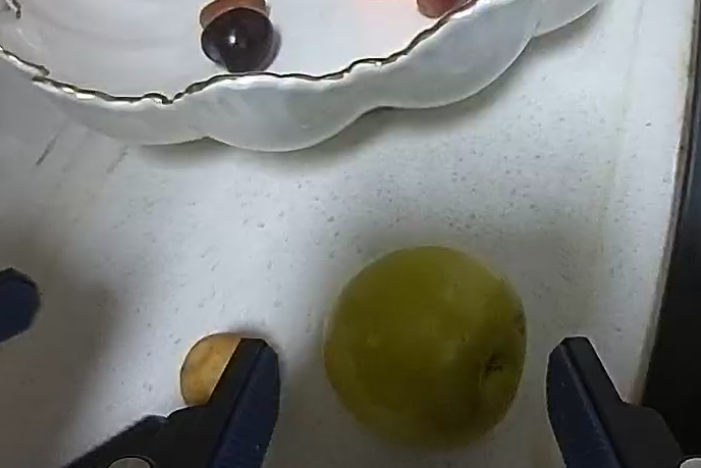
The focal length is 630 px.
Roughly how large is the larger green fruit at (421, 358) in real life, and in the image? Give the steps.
True size ≈ 4.5 cm
Edges: (399, 445), (451, 249)
Apparent size = √((451 − 399)² + (445 − 249)²) = 203 px
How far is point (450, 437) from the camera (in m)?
0.129
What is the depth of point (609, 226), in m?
0.182
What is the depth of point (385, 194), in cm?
20.5
